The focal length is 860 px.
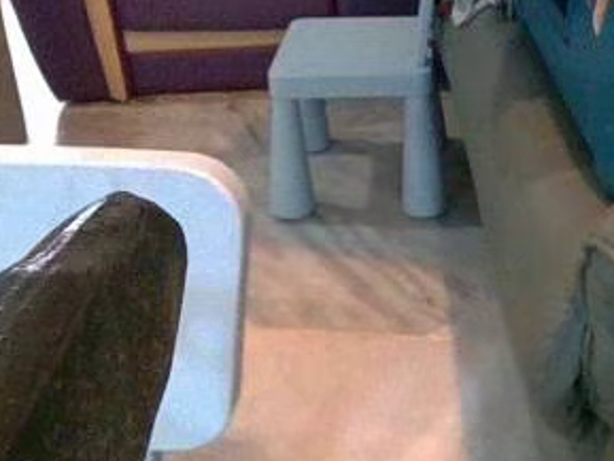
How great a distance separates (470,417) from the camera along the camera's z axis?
117.5cm

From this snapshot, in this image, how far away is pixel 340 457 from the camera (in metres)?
1.147

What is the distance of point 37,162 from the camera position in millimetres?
508

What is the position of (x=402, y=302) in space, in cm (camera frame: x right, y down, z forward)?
(15.6, 11.4, 138.3)

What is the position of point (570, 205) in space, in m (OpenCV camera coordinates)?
(0.240, -0.023, 0.768)

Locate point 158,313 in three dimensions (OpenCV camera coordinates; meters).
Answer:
(-0.016, 0.009, 0.098)

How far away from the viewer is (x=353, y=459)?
1.141 metres

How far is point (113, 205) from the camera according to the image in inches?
3.89

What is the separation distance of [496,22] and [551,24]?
0.964 feet

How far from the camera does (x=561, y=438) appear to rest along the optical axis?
81.4 cm

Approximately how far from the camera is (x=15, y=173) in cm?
51.1

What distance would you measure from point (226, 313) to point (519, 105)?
56.7 cm

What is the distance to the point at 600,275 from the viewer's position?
0.616 meters

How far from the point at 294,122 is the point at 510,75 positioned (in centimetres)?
57.4

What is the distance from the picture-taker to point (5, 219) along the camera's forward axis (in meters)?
0.523
